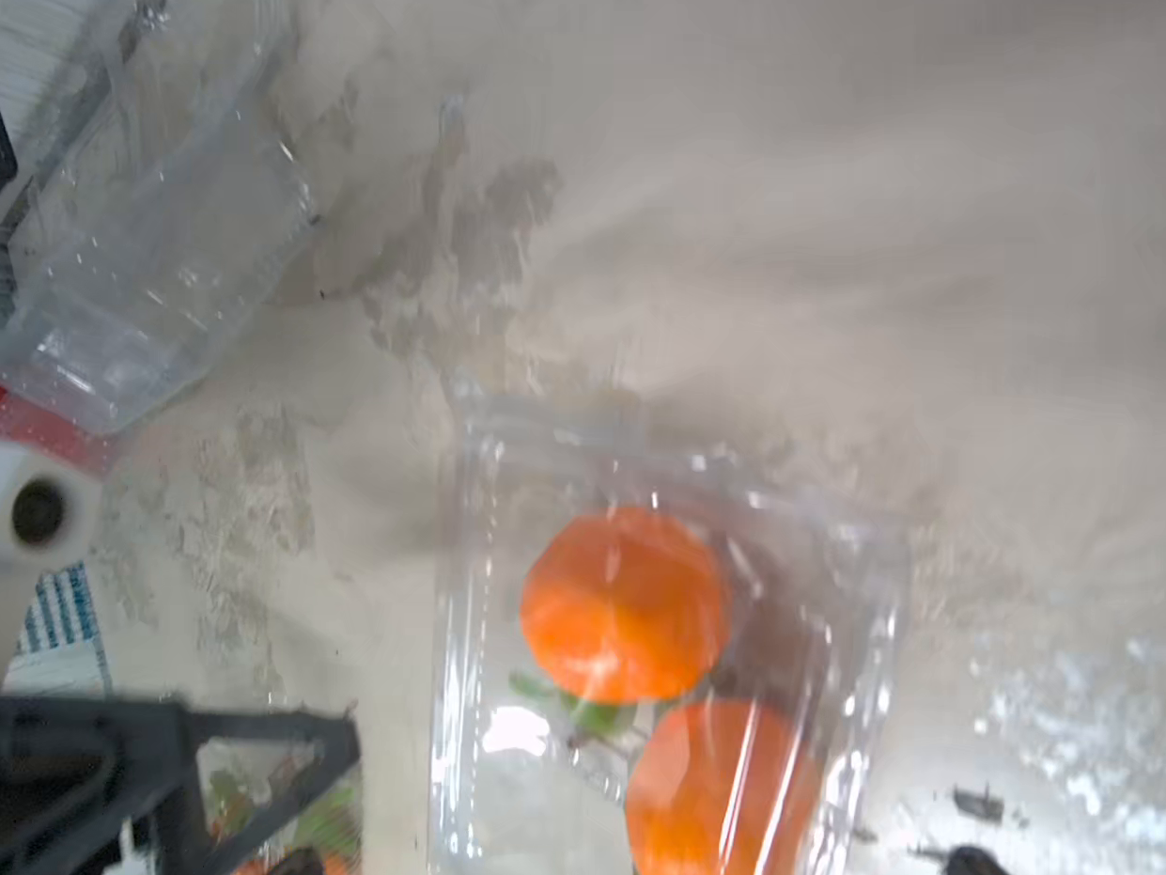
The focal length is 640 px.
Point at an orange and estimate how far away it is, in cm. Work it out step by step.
Pixel: (722, 798)
Endpoints: (629, 785), (802, 839)
Apparent span = sqrt((802 - 629)^2 + (839 - 785)^2) = 181 px
Physical span: about 5.9 cm
Distance from the camera = focal length * physical span / apparent span = 640 * 5.9 / 181 = 20.9 cm
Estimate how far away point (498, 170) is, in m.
0.251
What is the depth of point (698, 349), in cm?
21.9
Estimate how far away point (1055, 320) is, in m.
0.162
